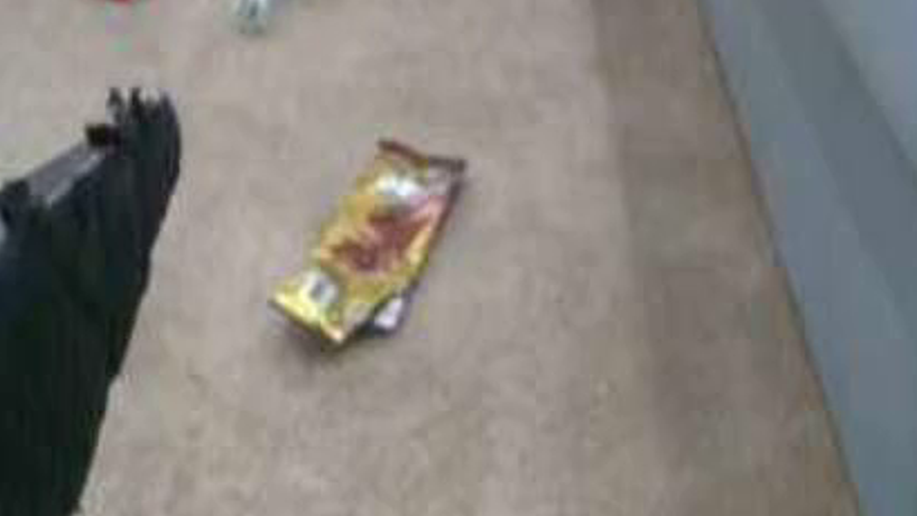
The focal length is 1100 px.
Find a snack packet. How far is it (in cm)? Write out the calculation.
Position in the image: (368, 256)
Opposite edges: (335, 210), (421, 272)
Size in the image = √((421 − 335)² + (272 − 210)²) = 106 px
True size ≈ 7.9 cm
Depth = focal length × true size ÷ size in the image = 1100 × 7.9 ÷ 106 = 82.0 cm
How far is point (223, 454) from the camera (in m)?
0.65
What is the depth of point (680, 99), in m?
1.01
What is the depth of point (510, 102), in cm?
98.5
